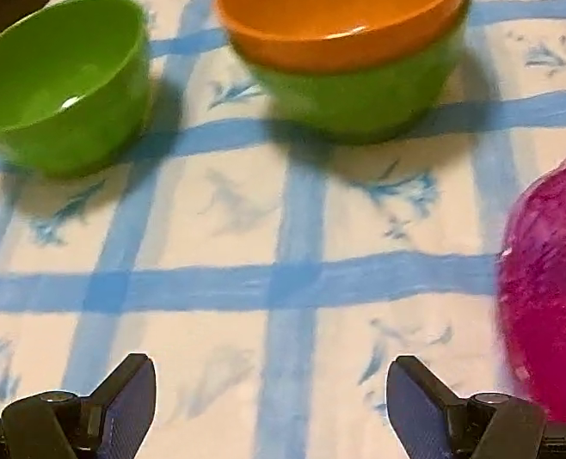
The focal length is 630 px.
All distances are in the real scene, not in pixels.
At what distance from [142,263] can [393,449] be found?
187 millimetres

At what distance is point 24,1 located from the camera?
5.926ft

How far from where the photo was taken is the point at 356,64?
0.327 meters

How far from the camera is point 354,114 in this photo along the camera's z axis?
1.197 feet

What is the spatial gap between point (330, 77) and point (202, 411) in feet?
0.603

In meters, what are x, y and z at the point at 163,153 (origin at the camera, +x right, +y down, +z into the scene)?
(-0.083, -0.053, 0.440)

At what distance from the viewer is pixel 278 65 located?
342 mm

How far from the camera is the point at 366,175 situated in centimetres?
38.3

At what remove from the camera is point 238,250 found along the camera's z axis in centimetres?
37.0

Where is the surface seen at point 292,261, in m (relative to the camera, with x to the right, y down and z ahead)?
(0.005, 0.018, 0.357)

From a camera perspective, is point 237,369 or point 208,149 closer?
point 237,369

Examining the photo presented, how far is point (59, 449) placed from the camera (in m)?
0.079

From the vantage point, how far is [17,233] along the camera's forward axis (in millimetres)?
424

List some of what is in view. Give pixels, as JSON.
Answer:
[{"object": "lone green bowl", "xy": [58, 89]}]

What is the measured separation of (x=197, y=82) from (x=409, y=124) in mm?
176

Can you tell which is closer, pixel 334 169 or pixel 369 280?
pixel 369 280

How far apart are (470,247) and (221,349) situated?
5.62 inches

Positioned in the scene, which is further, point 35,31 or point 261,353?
point 35,31
